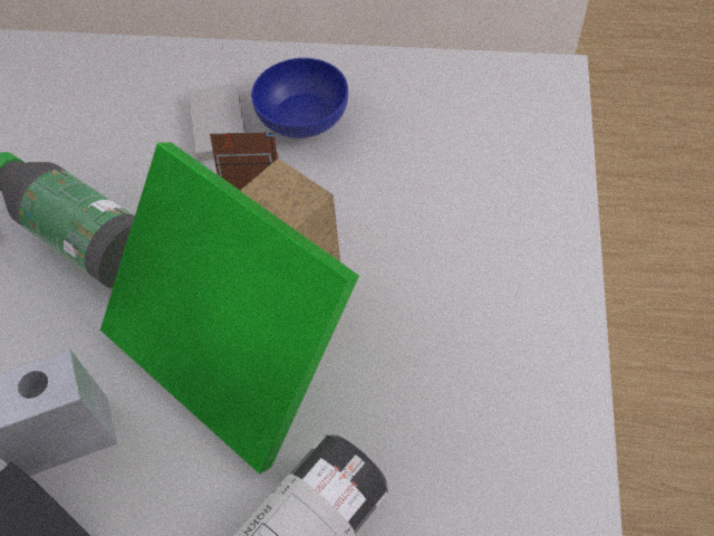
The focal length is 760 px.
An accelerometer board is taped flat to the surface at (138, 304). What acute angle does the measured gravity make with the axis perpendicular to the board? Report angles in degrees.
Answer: 51
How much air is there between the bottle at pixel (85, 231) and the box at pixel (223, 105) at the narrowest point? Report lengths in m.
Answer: 0.085
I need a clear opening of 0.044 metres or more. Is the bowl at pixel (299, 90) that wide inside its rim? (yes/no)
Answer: yes
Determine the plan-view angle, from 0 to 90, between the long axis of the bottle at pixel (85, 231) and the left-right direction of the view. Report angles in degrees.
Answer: 37
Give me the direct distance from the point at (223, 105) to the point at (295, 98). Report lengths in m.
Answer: 0.063
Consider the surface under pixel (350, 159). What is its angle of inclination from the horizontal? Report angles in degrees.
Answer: 0
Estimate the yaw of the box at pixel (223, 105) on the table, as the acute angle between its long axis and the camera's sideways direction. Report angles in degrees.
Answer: 78
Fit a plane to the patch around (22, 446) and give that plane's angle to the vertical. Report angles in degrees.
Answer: 0
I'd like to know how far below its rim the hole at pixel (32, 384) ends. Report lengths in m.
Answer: 0.018
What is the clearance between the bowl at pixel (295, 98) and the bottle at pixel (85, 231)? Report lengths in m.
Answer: 0.134
